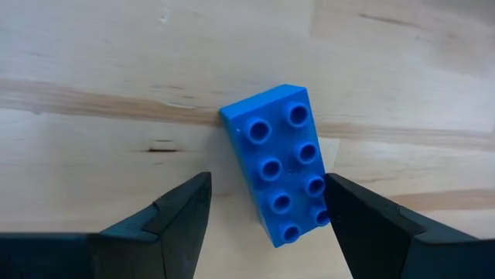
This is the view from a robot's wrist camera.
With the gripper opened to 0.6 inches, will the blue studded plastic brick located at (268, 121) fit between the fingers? no
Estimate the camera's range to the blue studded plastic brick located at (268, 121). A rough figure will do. 4 inches or so.
